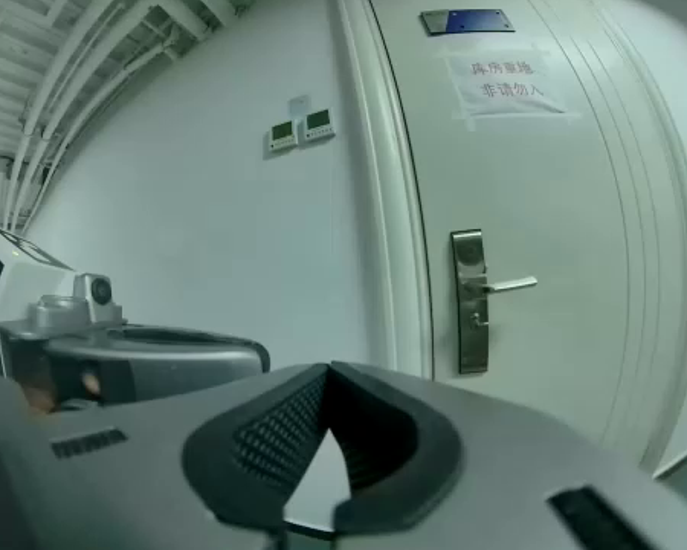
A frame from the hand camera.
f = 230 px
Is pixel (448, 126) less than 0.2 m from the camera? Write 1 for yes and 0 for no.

0

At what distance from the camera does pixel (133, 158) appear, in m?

0.778 m

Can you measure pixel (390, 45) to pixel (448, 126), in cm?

31.8 cm

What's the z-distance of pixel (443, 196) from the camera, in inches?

19.3 in

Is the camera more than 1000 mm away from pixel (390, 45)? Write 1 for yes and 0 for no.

0

